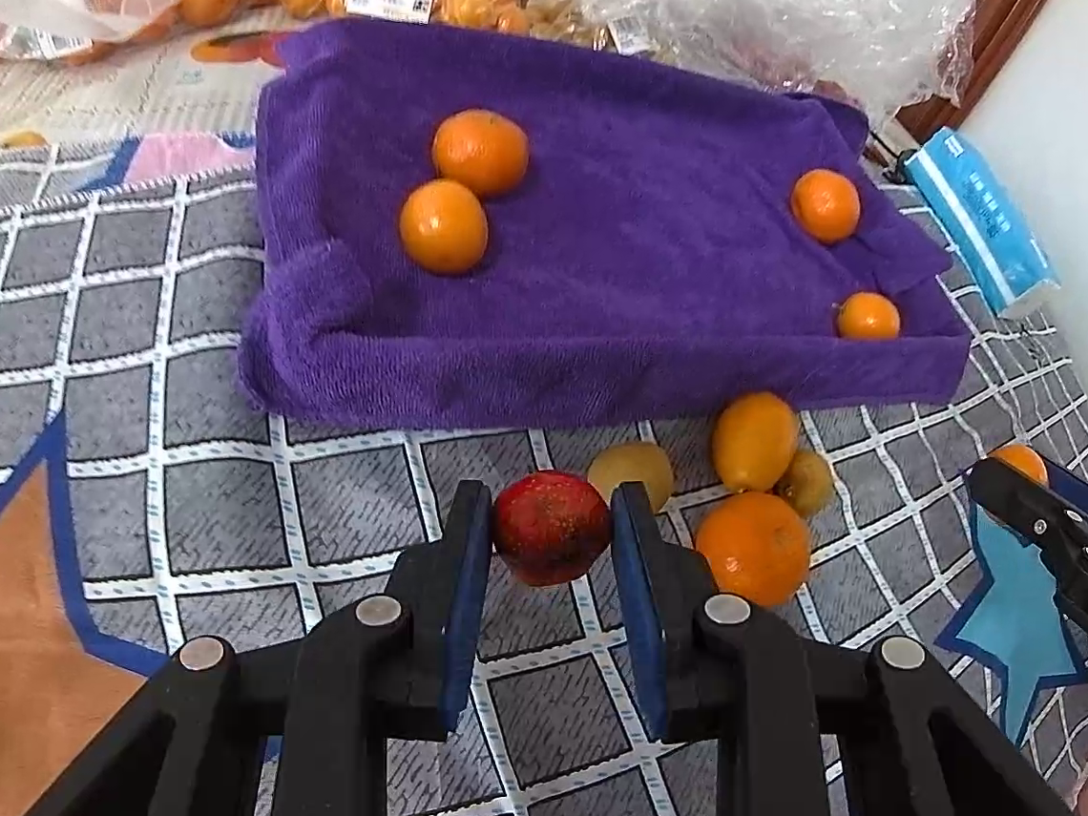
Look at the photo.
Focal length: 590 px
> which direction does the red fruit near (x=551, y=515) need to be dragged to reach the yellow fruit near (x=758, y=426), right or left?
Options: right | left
right
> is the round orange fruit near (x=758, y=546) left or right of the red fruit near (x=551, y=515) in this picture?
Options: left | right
right
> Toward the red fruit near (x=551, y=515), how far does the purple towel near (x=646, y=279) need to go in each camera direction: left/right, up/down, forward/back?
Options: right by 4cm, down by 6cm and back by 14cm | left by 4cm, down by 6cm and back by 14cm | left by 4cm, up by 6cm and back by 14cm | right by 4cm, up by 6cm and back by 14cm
left by 4cm, down by 6cm and back by 14cm
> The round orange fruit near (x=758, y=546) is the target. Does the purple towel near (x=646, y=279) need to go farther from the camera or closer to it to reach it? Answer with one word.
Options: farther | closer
closer
